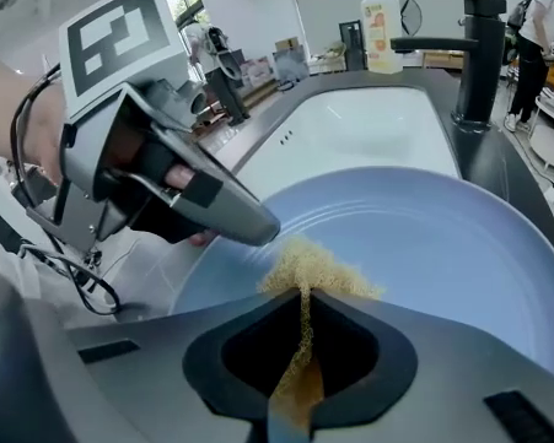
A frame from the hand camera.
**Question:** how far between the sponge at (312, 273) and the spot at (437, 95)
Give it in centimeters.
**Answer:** I'd say 41.7cm.

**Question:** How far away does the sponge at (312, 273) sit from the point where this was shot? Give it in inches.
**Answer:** Roughly 4.7in.

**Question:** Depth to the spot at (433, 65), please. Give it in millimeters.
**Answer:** Estimated at 1820mm.

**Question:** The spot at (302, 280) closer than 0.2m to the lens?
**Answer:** yes

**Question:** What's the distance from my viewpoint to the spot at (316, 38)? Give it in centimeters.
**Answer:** Depth: 254.3cm.

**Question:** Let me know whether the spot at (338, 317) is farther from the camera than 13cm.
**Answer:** no

